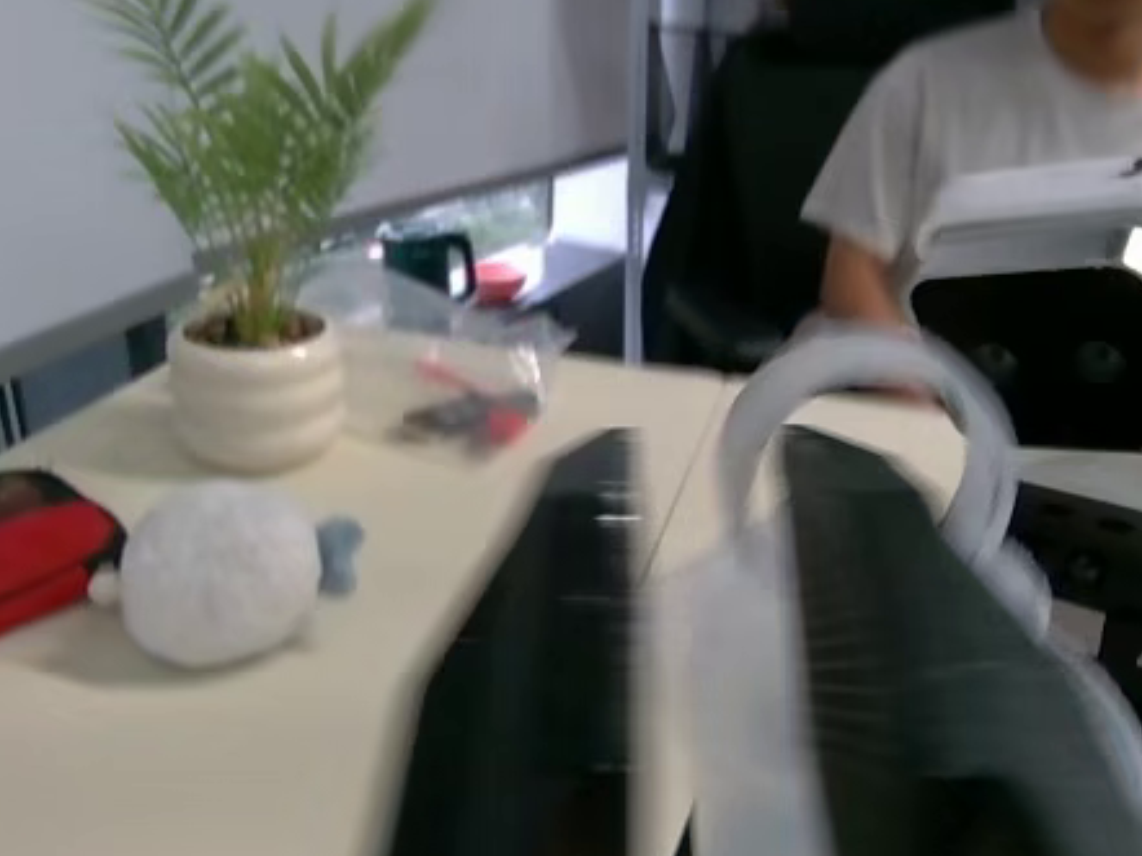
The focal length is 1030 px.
**Determine the physical width of the white fluffy ball. A rough figure will do.**
0.07 metres

